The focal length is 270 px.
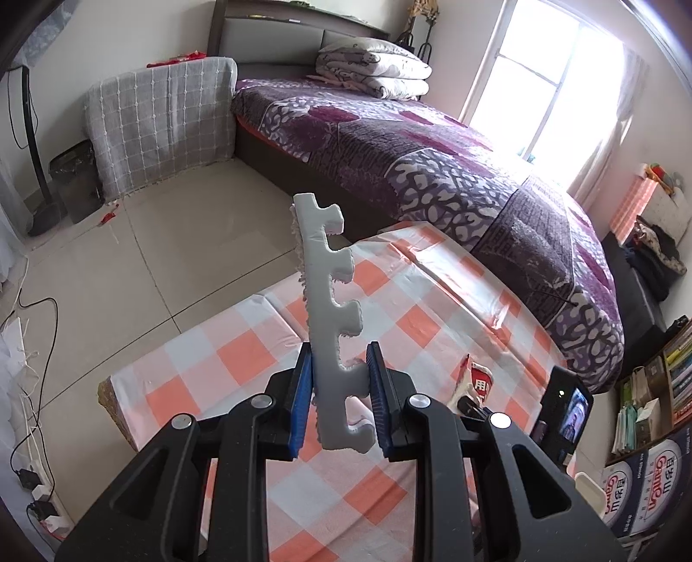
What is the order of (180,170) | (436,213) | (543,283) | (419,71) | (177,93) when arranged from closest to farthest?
(543,283) < (436,213) < (177,93) < (180,170) < (419,71)

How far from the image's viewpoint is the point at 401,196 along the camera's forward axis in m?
0.63

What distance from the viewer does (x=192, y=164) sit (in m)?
0.98

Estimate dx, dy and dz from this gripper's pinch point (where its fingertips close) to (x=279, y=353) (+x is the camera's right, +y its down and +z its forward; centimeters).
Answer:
(-7.5, 4.7, 18.1)

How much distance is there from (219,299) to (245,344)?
39.8cm

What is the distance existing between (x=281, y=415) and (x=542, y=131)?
2746 millimetres

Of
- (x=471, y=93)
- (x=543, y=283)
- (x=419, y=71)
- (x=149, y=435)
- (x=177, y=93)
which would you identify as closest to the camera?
(x=149, y=435)

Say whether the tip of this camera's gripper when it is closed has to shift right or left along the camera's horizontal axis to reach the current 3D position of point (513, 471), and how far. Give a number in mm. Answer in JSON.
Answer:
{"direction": "right", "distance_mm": 43}

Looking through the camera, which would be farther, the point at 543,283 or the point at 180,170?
the point at 180,170

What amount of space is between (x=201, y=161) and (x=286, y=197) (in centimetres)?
48.5

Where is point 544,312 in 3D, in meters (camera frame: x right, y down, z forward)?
(0.466, 0.061, 0.478)

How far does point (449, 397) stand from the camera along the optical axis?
1.047 ft

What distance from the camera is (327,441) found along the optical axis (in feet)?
0.35

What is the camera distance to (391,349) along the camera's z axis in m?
0.35

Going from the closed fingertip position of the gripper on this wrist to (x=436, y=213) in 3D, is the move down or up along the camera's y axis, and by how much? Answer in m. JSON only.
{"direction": "up", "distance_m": 0.208}

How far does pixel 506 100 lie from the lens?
5.387 ft

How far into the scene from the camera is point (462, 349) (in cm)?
37.3

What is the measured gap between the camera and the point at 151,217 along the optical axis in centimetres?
76.5

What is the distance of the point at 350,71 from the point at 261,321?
161.1 cm

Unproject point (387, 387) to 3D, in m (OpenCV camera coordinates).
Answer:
(0.016, 0.035, 0.086)

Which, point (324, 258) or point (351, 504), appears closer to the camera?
point (324, 258)

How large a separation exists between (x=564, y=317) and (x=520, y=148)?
2252mm

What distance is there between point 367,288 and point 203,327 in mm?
244

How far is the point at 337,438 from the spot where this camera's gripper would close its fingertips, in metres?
0.04

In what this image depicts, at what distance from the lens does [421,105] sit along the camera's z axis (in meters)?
1.54

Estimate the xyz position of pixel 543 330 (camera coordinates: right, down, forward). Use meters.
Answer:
(0.442, 0.096, 0.452)

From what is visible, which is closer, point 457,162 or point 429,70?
point 457,162
